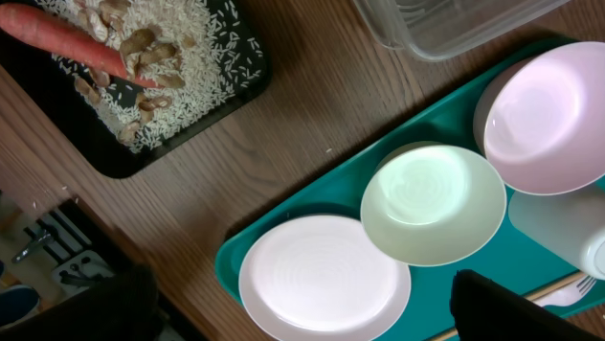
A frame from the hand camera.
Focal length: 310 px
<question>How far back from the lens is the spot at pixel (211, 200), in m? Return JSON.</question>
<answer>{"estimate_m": 0.329}</answer>
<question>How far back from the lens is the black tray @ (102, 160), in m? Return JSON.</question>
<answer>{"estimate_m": 0.294}</answer>
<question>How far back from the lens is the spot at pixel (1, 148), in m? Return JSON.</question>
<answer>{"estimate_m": 0.315}</answer>
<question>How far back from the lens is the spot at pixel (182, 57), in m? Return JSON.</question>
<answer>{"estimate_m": 0.267}</answer>
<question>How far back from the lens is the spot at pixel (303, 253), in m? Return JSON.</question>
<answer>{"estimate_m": 0.342}</answer>
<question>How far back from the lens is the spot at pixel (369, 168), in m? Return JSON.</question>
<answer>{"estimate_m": 0.302}</answer>
